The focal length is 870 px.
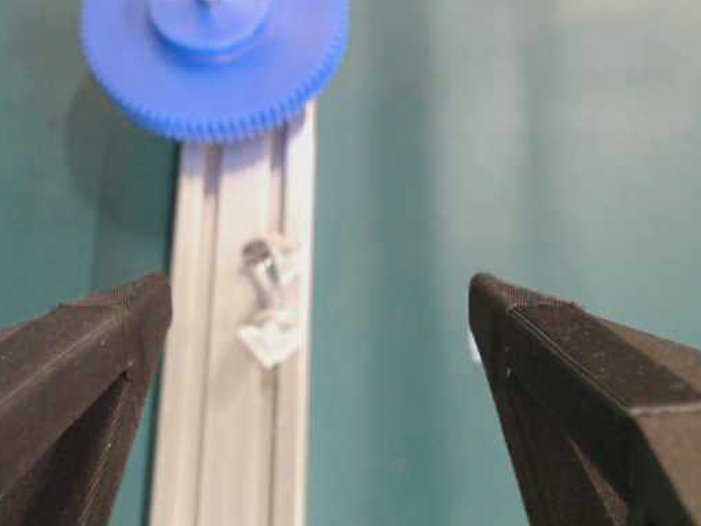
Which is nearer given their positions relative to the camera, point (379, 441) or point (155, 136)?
point (379, 441)

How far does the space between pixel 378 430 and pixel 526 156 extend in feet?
0.498

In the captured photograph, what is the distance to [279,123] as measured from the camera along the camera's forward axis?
1.292 ft

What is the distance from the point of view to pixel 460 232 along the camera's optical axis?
40.9 cm

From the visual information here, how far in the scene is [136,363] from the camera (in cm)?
14.6

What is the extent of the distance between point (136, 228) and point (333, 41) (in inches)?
5.00

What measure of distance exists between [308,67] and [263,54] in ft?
0.069

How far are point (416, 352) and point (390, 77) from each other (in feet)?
0.475

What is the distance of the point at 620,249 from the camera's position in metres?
0.405

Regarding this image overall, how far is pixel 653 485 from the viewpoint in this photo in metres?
0.089

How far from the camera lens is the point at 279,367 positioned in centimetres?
36.4

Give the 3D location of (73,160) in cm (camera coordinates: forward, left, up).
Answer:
(42.6, 13.6, 5.0)

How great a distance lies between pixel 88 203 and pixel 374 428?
17.4 centimetres

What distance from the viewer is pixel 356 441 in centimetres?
37.5

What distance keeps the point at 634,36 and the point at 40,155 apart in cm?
30.8

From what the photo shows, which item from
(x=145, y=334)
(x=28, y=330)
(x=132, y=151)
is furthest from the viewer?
(x=132, y=151)

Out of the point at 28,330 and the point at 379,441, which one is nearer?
the point at 28,330

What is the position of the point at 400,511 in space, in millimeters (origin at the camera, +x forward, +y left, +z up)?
(365, -21, -104)

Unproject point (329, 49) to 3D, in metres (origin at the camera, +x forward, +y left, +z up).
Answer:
(0.387, 0.009, 0.095)

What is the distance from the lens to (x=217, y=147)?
402mm

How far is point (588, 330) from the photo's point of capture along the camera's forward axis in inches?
4.84

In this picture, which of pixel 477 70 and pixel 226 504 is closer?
pixel 226 504

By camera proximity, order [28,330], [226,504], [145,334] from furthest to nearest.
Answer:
[226,504] → [145,334] → [28,330]
